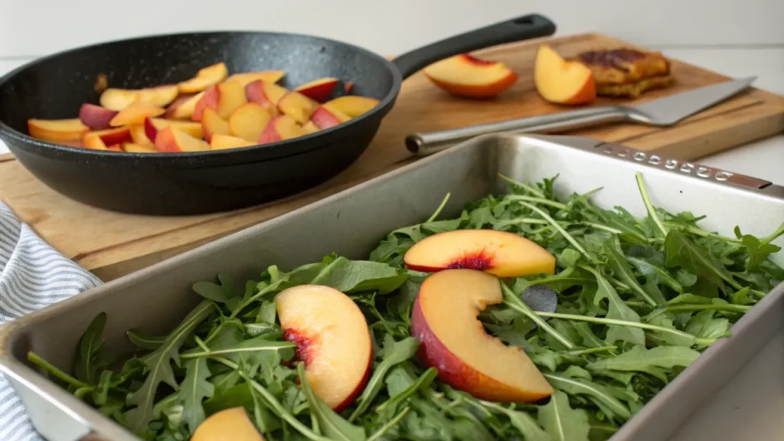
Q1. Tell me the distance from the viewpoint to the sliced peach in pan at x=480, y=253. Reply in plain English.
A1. Relative to the camera, the sliced peach in pan at x=480, y=253 sits at a depth of 60.4 cm.

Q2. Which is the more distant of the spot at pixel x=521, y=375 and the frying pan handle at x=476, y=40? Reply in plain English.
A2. Depth comparison of the spot at pixel x=521, y=375 and the frying pan handle at x=476, y=40: the farther is the frying pan handle at x=476, y=40.

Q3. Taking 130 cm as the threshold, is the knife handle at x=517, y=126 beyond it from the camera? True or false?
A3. False

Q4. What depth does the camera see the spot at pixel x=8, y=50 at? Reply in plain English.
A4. The camera is separated from the spot at pixel x=8, y=50 by 103.8 cm.

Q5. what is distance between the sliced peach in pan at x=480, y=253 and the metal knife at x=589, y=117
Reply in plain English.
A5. The metal knife at x=589, y=117 lies at a distance from the sliced peach in pan at x=480, y=253 of about 24.9 cm.

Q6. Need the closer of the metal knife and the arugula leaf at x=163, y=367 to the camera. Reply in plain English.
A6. Depth-wise, of the metal knife and the arugula leaf at x=163, y=367, the nearer is the arugula leaf.

